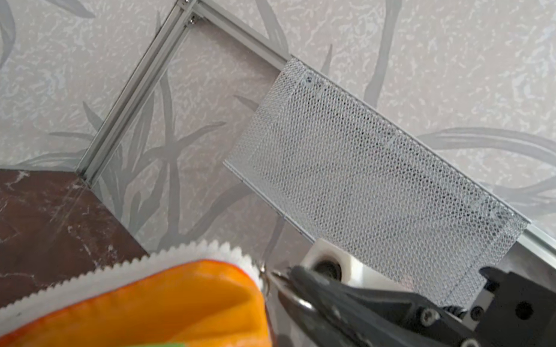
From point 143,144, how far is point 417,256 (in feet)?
1.660

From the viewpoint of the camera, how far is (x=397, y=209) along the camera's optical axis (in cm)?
59.5

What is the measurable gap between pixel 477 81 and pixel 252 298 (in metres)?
0.607

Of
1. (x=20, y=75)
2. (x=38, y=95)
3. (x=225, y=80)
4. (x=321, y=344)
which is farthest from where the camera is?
(x=225, y=80)

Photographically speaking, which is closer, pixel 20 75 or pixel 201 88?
pixel 20 75

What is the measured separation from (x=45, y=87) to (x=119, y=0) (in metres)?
0.171

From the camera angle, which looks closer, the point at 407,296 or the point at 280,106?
the point at 407,296

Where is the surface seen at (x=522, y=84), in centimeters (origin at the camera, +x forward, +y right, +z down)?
(57.7, 34.2, -12.0)

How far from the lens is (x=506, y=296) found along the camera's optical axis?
16.5 cm

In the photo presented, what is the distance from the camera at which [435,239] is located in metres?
0.577

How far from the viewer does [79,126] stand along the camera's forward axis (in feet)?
2.315

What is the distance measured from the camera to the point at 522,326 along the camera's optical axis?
155 mm

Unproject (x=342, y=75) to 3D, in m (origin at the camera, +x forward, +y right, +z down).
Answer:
(0.653, 0.103, -0.152)

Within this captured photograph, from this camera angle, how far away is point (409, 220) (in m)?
0.590

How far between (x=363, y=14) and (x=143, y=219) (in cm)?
51.6

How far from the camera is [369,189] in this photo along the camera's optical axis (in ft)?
1.998

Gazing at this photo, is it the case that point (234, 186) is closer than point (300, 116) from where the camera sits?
No

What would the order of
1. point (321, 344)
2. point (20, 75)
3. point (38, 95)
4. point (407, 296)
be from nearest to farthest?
point (321, 344) → point (407, 296) → point (20, 75) → point (38, 95)

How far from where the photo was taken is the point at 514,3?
580 mm

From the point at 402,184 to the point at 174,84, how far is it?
17.17 inches

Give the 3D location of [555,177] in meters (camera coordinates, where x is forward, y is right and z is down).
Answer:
(0.564, 0.371, 0.002)

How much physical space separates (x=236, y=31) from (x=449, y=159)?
0.391 m

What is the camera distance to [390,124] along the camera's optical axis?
0.588 m
